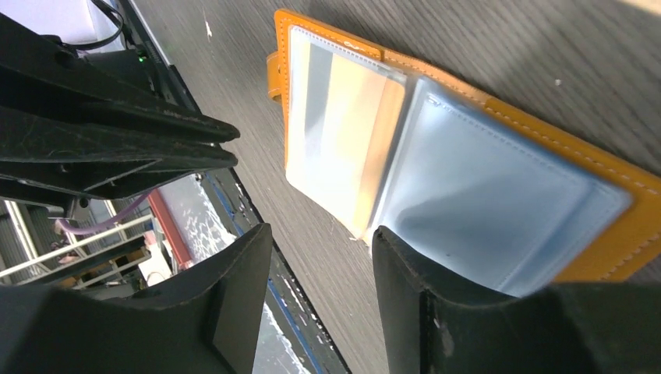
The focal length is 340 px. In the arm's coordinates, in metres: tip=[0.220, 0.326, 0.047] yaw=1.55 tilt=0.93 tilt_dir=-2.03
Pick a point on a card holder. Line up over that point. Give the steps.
Card holder: at (625, 247)
Going straight down, the gripper lands at: (370, 206)
Error right in the image ≈ 0.092 m
Error up in the image ≈ 0.033 m, ignoring height (the point only appears below the landing spot because of the viewpoint)
Image right, in the arm's axes = (cos(yaw), sin(yaw)) = (cos(1.55), sin(1.55)) = (0.021, 1.000)
Image up, in the arm's axes = (-sin(yaw), cos(yaw)) = (-1.000, 0.021)
Move = error right · image right + error up · image up = 0.092 · (0.021, 1.000) + 0.033 · (-1.000, 0.021) = (-0.031, 0.093) m
Goal = tip + move = (0.220, 0.326) + (-0.031, 0.093) = (0.189, 0.419) m
Distance to move = √((-0.031)² + 0.093²) = 0.098 m
Lined up before the move (within 0.02 m)? 0.098 ≥ 0.02, so no
